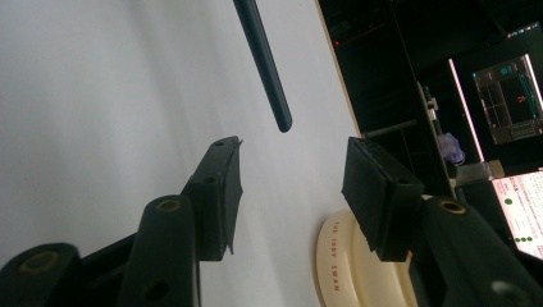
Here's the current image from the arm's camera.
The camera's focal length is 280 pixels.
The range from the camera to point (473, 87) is 146.3 centimeters.
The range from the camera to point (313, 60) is 34.8 centimeters.
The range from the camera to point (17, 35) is 10.0 centimeters.
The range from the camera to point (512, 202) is 146.5 centimeters.
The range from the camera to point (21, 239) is 8.7 centimeters.
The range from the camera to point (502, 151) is 139.2 centimeters.
